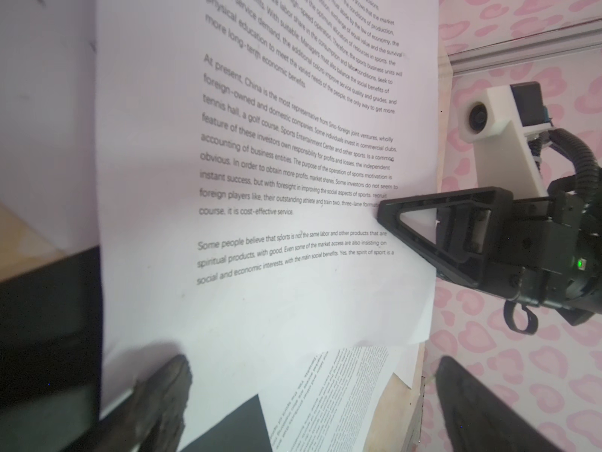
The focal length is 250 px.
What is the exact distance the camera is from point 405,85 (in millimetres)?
200

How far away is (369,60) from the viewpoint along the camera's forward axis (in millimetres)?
170

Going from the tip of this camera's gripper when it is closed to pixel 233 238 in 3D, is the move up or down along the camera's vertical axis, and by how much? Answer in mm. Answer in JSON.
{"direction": "up", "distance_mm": 46}

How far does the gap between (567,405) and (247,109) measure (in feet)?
2.686

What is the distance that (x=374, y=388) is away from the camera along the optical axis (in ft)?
0.937

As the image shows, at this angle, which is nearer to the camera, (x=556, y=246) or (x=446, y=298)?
(x=556, y=246)

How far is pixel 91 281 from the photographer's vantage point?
0.068 metres

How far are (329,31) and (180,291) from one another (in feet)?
0.466

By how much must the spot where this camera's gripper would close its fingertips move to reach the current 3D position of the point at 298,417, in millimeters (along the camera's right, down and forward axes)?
(-4, 65, 69)

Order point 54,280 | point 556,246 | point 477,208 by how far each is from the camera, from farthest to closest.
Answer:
point 477,208
point 556,246
point 54,280

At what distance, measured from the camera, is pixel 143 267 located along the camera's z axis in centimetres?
7.8

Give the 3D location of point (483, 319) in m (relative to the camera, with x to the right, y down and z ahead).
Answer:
(0.436, 0.208, 0.586)

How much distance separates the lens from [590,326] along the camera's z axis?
0.478 metres

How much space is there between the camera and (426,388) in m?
0.673

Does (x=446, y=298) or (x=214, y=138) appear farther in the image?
(x=446, y=298)

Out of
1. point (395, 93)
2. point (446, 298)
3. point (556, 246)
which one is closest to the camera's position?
point (556, 246)

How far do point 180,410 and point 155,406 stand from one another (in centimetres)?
1.7

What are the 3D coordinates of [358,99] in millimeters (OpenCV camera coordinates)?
(38, -78, 166)

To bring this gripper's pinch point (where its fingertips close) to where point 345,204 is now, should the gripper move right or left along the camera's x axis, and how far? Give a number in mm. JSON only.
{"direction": "right", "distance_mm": 27}

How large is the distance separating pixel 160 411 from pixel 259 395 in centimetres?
6.1

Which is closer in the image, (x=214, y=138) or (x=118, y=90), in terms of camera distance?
(x=118, y=90)

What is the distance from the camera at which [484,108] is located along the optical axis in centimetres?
19.1

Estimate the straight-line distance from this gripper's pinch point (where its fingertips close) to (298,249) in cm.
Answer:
6.0

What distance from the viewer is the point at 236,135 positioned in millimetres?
100

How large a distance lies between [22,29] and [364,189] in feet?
0.529

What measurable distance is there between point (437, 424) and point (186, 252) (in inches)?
34.40

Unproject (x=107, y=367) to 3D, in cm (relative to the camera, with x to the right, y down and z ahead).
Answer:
(-5.6, 3.8, 7.5)
